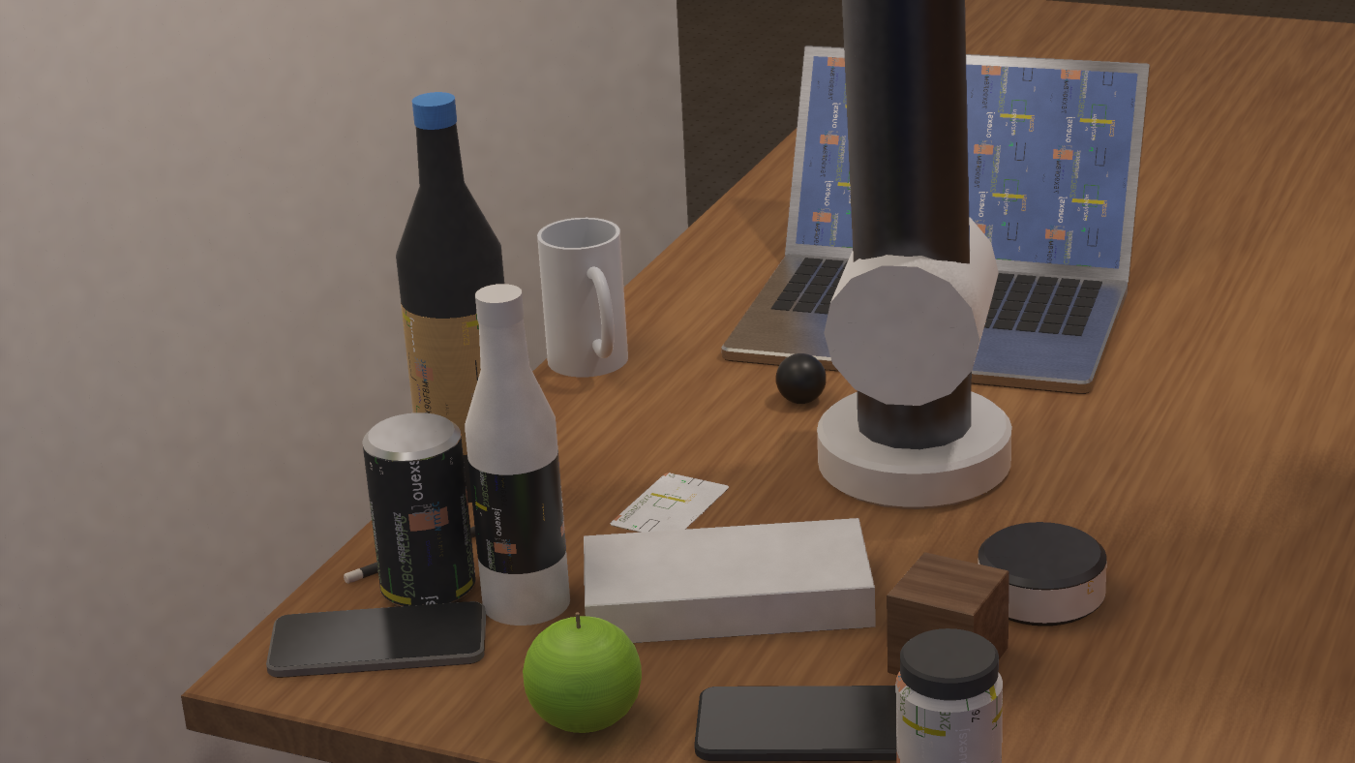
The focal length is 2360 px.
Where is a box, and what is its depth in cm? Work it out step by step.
Pixel: (731, 580)
Edge pixels: (584, 591), (870, 572)
Span in pixels = sqrt((870 - 584)^2 + (591 - 572)^2) = 287 px
Actual span ≈ 19.0 cm
Depth = focal length * actual span / span in pixels = 2360 * 19.0 / 287 = 156.2 cm
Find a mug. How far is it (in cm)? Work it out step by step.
Pixel: (583, 296)
Edge pixels: (577, 218), (588, 376)
Span in pixels = sqrt((588 - 577)^2 + (376 - 218)^2) = 158 px
Actual span ≈ 13.1 cm
Depth = focal length * actual span / span in pixels = 2360 * 13.1 / 158 = 195.7 cm
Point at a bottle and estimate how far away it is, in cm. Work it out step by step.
Pixel: (514, 473)
Edge pixels: (496, 285), (529, 623)
Span in pixels = sqrt((529 - 496)^2 + (623 - 285)^2) = 340 px
Actual span ≈ 23.6 cm
Depth = focal length * actual span / span in pixels = 2360 * 23.6 / 340 = 163.8 cm
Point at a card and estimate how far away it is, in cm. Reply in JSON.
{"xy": [670, 504], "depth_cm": 172.4}
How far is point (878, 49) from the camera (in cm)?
158.4
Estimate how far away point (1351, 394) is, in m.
1.830
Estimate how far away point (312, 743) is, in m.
1.502
